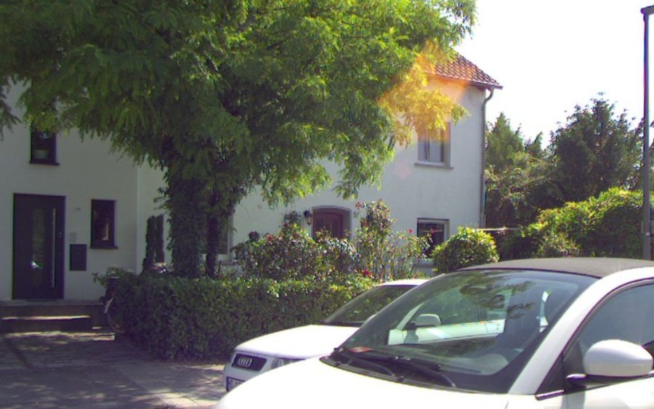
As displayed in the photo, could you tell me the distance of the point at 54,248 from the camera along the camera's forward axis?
50.0 feet

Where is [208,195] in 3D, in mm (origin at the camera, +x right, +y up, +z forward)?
(-1993, 140, 12091)

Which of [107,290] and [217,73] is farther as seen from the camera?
[107,290]

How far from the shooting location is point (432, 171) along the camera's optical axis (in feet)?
67.3

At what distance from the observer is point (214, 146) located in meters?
12.3

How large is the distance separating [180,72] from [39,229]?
691 cm

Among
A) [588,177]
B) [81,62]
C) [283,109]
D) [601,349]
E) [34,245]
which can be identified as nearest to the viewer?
[601,349]

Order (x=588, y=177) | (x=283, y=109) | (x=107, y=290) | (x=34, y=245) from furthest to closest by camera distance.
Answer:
(x=588, y=177), (x=34, y=245), (x=107, y=290), (x=283, y=109)

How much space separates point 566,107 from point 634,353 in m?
19.5

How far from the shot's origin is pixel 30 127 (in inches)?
713

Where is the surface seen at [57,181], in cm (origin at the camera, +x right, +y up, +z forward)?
(-577, 45, 1540)

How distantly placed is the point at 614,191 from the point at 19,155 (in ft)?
41.8

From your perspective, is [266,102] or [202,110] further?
[266,102]

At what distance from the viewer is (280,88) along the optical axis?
36.0 feet

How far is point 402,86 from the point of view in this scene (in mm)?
10515

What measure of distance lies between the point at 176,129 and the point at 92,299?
16.2 ft

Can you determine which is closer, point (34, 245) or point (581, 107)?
point (34, 245)

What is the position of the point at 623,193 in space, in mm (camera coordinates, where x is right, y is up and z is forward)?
(6550, 222, 15840)

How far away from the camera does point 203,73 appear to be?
9635 mm

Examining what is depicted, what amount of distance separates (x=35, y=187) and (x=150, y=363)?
311 inches

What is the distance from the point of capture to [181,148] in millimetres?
10936

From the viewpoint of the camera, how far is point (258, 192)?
17.8 m

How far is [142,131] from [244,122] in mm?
2265
